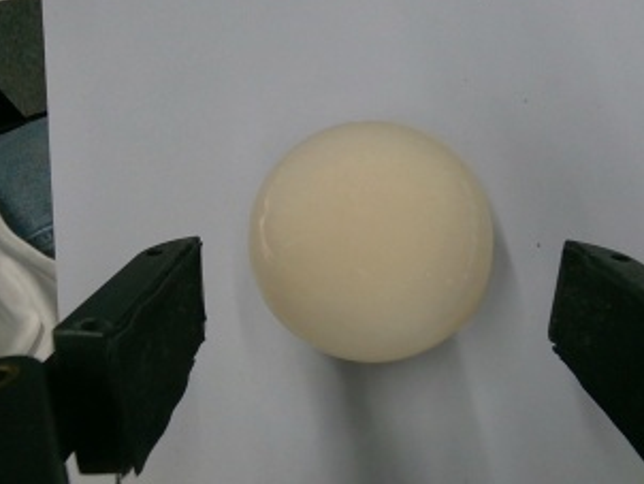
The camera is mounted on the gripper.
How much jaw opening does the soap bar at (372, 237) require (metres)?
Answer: Best guess: 0.06 metres.
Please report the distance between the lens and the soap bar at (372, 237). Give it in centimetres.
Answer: About 11 centimetres from the camera.
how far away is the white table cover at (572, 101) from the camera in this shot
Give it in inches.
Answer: I'd say 6 inches.
